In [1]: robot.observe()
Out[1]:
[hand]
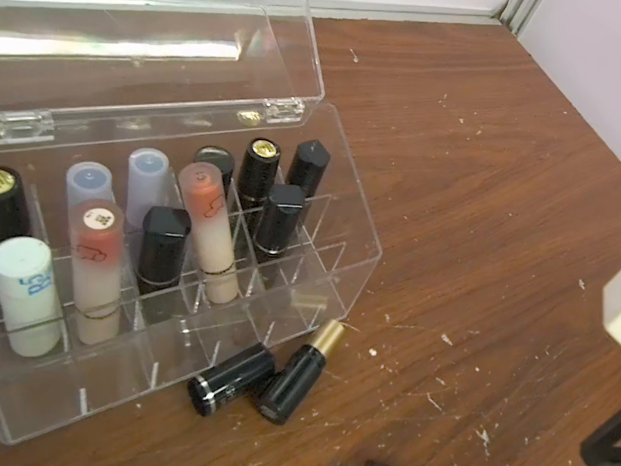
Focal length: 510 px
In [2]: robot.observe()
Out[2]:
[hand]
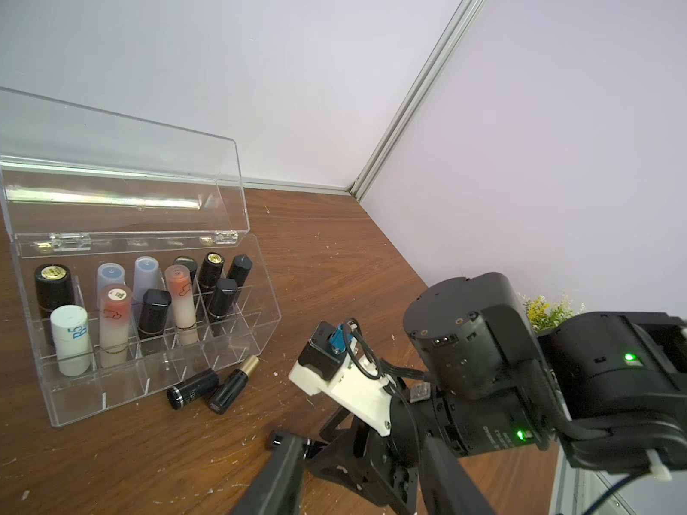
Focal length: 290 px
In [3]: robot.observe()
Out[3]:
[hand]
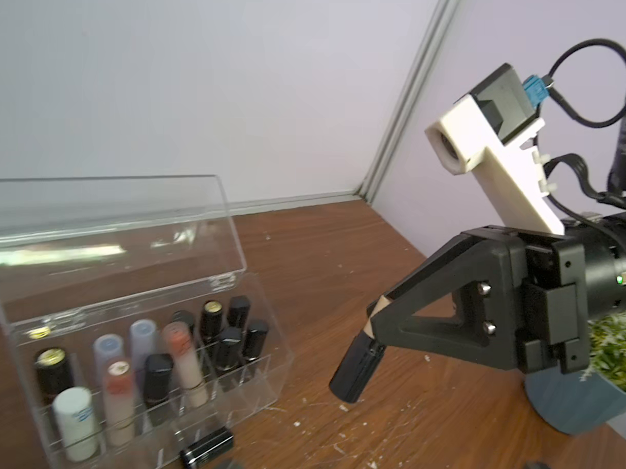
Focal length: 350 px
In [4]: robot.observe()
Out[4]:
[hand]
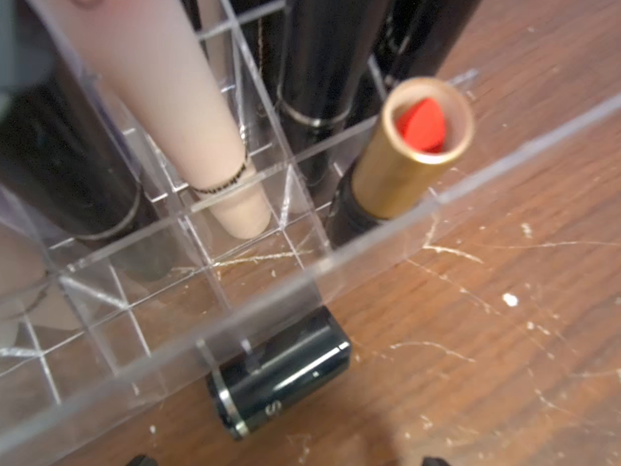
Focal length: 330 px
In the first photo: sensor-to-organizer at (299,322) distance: 33.7 cm
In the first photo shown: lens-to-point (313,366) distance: 32.0 cm
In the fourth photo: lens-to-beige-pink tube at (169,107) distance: 6.9 cm
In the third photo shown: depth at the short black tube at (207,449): 31.1 cm
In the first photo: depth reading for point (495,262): 41.7 cm
